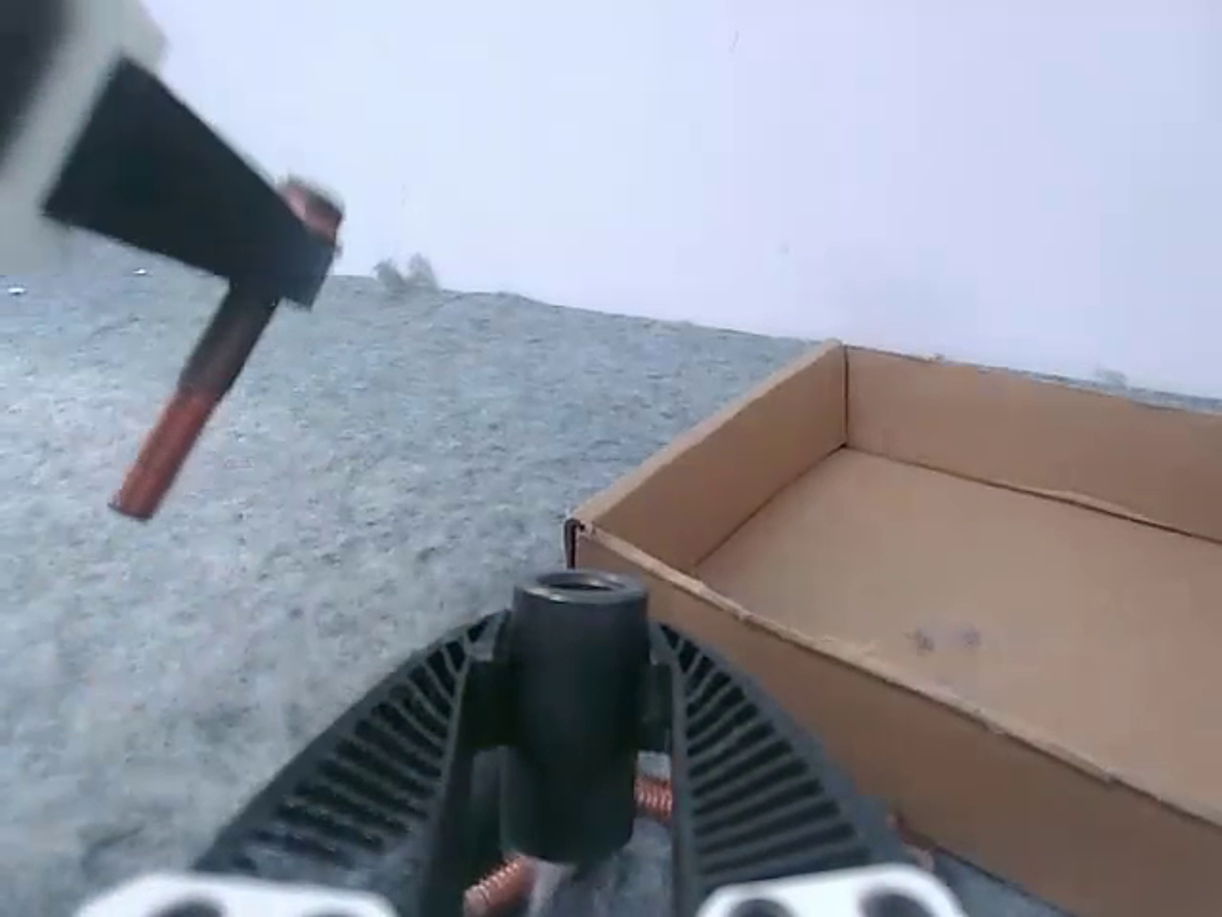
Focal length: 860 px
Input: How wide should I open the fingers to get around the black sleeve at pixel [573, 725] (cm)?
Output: 1.8cm
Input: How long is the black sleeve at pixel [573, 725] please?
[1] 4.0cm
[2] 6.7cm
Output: [1]
